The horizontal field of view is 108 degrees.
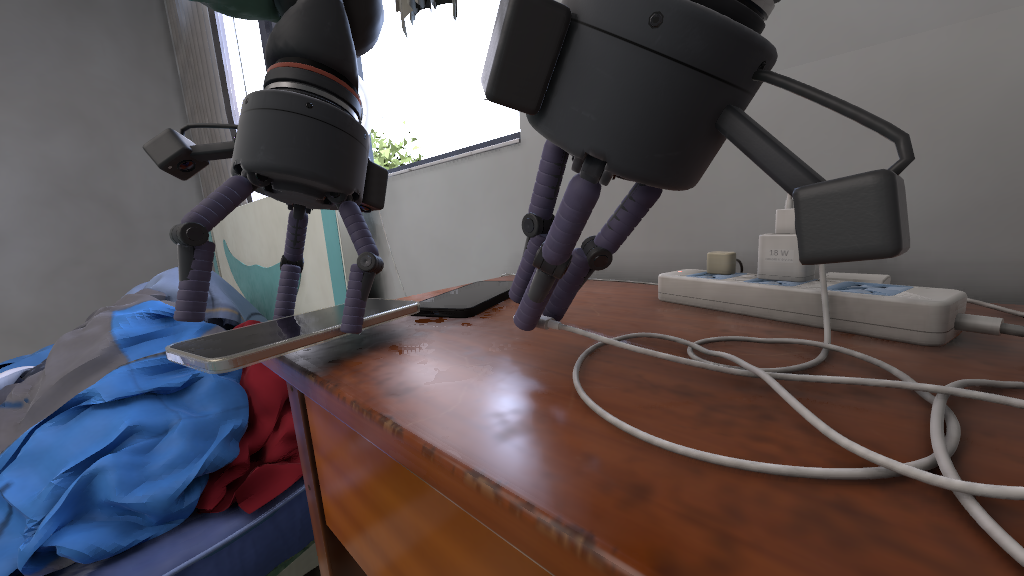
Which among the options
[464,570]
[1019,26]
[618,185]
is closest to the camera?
[464,570]

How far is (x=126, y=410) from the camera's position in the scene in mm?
696

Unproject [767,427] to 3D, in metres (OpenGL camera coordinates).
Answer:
(0.100, -0.055, -0.147)

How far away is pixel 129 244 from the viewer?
2.17 m

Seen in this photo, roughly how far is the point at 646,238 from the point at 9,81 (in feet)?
10.19

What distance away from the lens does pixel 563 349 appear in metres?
0.25

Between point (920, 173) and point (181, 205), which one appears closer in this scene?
point (920, 173)

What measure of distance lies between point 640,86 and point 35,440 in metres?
1.06

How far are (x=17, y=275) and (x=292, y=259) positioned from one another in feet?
9.19

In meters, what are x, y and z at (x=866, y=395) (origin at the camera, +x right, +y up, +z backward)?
(0.156, -0.047, -0.166)

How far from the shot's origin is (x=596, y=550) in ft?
0.33

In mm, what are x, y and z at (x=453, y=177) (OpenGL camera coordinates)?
(-111, 210, -716)

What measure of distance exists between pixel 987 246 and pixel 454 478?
0.44 metres

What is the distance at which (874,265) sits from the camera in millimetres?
341

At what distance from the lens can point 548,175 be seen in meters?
0.20

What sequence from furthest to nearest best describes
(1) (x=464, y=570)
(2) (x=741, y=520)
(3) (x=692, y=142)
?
1. (1) (x=464, y=570)
2. (3) (x=692, y=142)
3. (2) (x=741, y=520)

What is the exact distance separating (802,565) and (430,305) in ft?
1.08

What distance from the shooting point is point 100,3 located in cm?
203.3

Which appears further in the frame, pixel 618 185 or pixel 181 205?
pixel 181 205

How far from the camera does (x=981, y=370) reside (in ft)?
0.60

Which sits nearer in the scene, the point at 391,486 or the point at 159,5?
the point at 391,486

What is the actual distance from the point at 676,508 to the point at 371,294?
1018mm

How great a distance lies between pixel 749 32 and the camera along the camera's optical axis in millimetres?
115
